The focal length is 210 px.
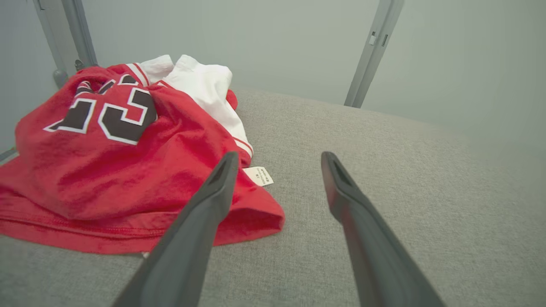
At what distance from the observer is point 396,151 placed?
0.309 m

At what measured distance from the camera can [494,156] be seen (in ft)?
1.141

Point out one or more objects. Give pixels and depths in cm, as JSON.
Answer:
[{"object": "garment", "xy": [120, 149], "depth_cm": 16.5}]

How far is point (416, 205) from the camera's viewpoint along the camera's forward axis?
0.750 feet

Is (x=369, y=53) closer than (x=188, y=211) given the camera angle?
No

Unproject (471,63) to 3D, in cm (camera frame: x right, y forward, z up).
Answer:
(60.7, 60.5, 25.6)

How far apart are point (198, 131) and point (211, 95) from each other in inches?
2.80

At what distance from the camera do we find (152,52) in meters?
0.624

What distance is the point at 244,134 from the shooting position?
0.828ft

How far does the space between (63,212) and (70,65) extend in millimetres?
780

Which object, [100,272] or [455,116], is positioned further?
[455,116]

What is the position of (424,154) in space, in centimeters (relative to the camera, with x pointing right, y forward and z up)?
(23.4, 31.6, -1.1)

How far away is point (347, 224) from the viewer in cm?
7.9

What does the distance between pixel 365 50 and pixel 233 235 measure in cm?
62.8

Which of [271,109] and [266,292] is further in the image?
[271,109]

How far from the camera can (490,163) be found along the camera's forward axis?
0.326m

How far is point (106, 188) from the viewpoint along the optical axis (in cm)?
15.7

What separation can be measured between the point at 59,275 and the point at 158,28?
2.119ft
